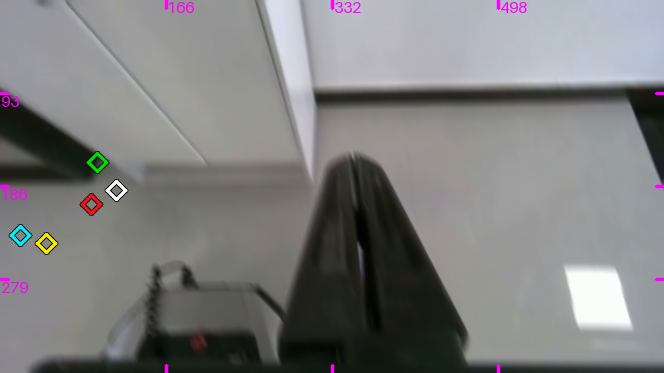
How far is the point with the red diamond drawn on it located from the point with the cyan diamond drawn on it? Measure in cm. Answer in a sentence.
It's about 23.0 cm.
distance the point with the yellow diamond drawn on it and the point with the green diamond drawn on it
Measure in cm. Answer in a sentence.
I get 27.6 cm.
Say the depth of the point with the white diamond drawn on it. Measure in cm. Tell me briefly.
102.4 cm, roughly.
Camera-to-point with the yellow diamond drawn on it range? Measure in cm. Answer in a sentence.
It's 100.0 cm away.
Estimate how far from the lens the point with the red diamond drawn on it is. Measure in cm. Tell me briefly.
Close to 101.8 cm.
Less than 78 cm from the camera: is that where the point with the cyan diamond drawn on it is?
No
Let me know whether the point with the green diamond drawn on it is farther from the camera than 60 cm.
Yes
